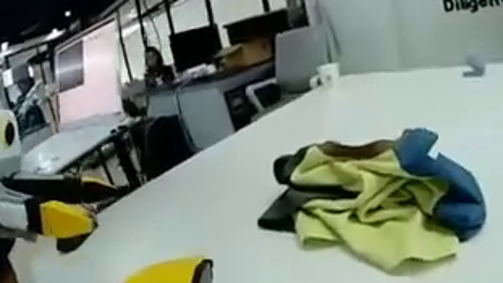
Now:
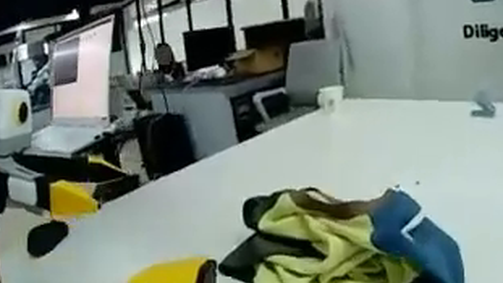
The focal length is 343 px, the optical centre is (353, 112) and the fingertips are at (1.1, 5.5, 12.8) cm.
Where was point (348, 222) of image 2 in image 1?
[376, 159]
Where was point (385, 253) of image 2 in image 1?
[415, 176]
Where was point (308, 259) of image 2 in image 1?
[342, 200]
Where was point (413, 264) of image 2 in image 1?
[439, 184]
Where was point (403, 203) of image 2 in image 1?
[421, 136]
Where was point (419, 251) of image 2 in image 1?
[444, 170]
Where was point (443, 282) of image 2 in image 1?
[470, 193]
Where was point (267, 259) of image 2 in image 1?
[305, 206]
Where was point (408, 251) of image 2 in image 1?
[435, 171]
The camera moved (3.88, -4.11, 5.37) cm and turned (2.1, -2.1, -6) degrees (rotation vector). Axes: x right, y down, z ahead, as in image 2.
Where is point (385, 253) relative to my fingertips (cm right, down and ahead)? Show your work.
In image 1: (415, 176)
Lens distortion: too large to triangulate
Estimated depth: about 28.9 cm
Right of the camera: about 2.9 cm
Down from the camera: about 12.7 cm
From the fingertips = (right, down, depth) - fingertips = (2.9, 12.7, 28.9) - (1.1, 5.5, 12.8) = (1.8, 7.2, 16.1) cm
Would closing now pinch that exact spot? no
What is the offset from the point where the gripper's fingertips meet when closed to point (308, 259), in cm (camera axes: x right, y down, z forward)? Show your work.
In image 1: (342, 200)
Lens distortion: too large to triangulate
Estimated depth: about 35.3 cm
Right of the camera: about -5.1 cm
Down from the camera: about 16.4 cm
From the fingertips = (right, down, depth) - fingertips = (-5.1, 16.4, 35.3) - (1.1, 5.5, 12.8) = (-6.2, 10.9, 22.5) cm
Would closing now pinch that exact spot? no
